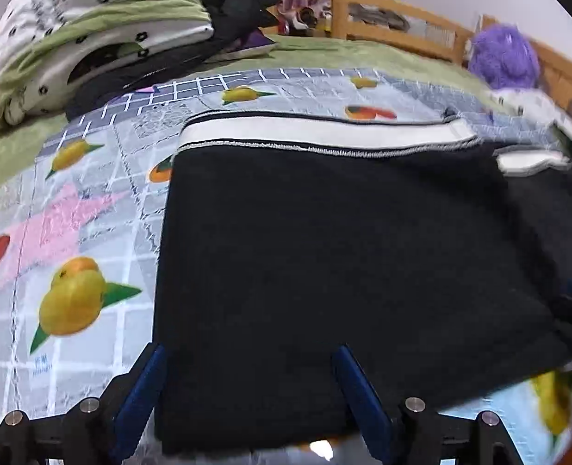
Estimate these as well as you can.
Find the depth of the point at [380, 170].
21.9 centimeters
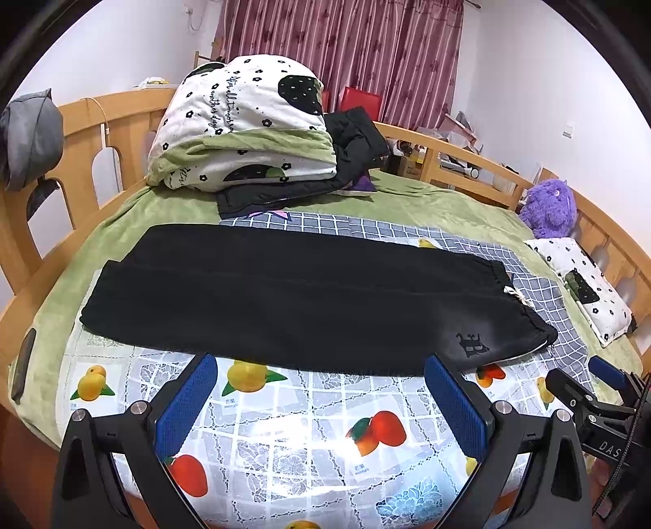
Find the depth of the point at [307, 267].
47.0 centimeters
